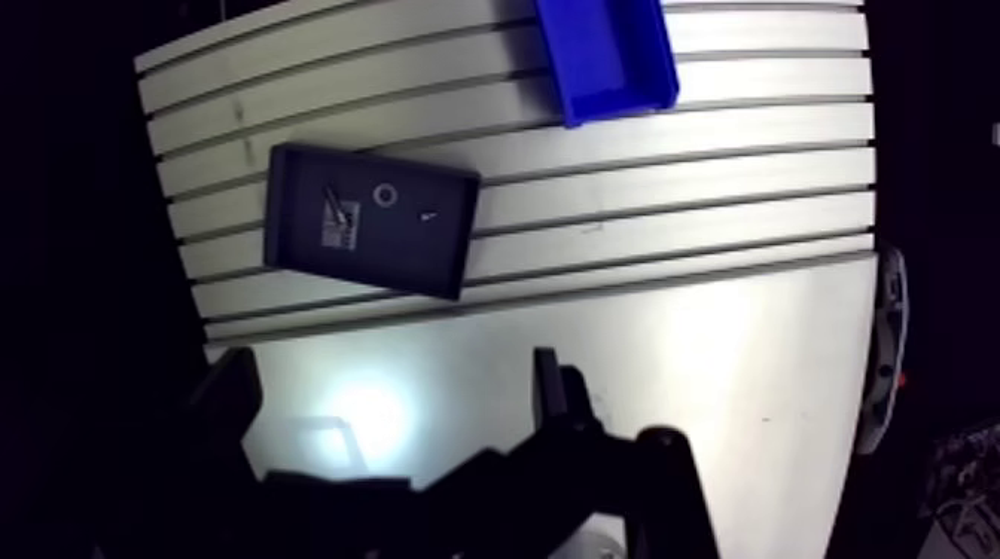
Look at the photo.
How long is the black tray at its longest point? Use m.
About 0.206 m.
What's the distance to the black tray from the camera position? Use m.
About 0.559 m.
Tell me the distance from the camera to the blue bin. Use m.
About 0.490 m.
